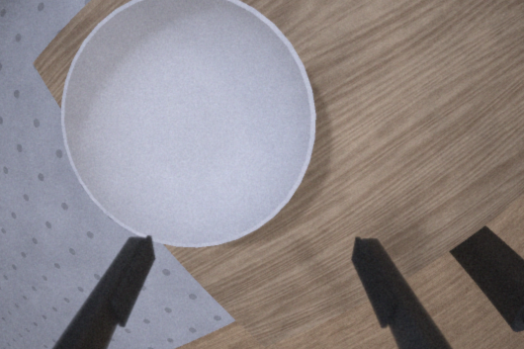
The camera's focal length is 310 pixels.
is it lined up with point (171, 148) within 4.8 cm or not no
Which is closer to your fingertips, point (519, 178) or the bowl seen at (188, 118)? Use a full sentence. In the comparison of point (519, 178) and the bowl seen at (188, 118), the gripper's nearest is the bowl seen at (188, 118).
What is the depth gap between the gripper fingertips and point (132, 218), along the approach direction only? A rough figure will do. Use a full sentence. Depth-wise, along the approach, point (132, 218) lies in front of the fingers by 12 cm.
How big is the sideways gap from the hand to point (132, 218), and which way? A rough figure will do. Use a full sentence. The lateral move that lines the hand up with point (132, 218) is 9 cm left.
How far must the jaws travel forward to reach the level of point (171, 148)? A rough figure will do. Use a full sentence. Projected onto the approach axis, the distance from the fingertips to point (171, 148) comes to 15 cm.
